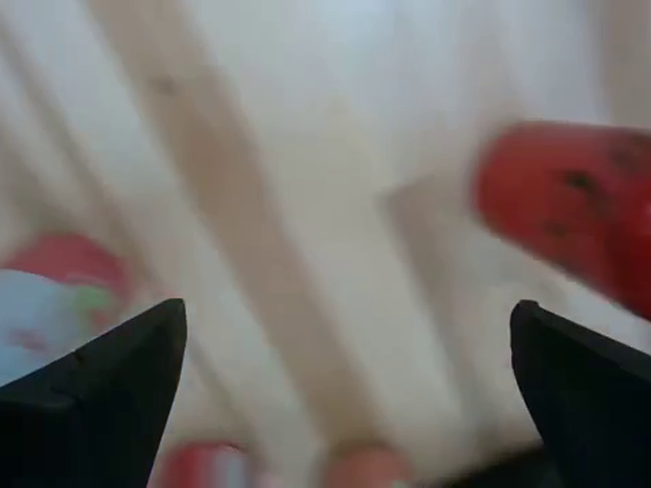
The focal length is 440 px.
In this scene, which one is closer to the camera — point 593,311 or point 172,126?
point 172,126

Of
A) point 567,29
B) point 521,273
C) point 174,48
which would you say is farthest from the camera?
point 521,273

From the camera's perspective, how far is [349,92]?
21.3cm

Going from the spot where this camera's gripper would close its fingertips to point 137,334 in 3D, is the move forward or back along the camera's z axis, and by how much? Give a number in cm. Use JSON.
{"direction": "back", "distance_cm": 2.9}

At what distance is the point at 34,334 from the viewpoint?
151 mm

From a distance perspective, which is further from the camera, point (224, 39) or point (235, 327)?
point (235, 327)

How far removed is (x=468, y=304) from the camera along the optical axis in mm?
261

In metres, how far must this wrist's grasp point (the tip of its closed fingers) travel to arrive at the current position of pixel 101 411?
0.060

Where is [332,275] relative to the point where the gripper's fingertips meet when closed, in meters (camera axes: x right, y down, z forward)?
(-0.003, -0.002, 0.132)

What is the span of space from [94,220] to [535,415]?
202 millimetres

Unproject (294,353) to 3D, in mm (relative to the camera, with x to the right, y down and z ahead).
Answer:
(-18, 63, 253)

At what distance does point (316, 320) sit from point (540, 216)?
5.03 inches

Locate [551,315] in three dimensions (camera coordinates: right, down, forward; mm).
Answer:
(49, 16, 97)

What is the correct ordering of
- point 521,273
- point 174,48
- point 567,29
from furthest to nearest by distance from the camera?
1. point 521,273
2. point 567,29
3. point 174,48

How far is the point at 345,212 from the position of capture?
0.231 meters

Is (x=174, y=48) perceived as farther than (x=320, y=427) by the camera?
No

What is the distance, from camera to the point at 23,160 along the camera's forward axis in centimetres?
19.8

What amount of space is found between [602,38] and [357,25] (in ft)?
0.415

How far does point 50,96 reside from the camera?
191 mm

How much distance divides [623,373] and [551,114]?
19.6 centimetres

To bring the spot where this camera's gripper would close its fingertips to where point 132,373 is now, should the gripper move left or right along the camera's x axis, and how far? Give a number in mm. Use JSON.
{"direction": "left", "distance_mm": 40}

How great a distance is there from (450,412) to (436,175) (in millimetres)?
156

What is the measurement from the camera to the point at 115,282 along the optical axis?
0.683ft

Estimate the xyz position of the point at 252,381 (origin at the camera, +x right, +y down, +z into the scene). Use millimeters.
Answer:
(-42, 80, 255)

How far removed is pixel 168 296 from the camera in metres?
0.230

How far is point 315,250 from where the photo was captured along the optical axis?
235 mm

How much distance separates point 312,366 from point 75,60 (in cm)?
19.7
